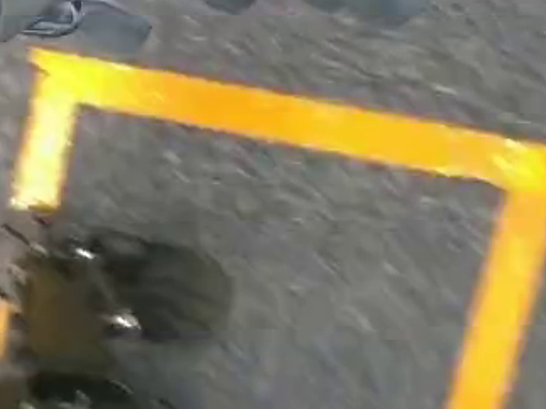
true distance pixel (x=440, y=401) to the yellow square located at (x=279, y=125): 24.7 cm
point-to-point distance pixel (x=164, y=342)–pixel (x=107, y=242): 9.2 cm
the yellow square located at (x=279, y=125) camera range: 55.0 cm
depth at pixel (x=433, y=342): 56.5 cm
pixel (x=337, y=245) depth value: 55.9 cm
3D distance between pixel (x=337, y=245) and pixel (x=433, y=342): 10.5 cm
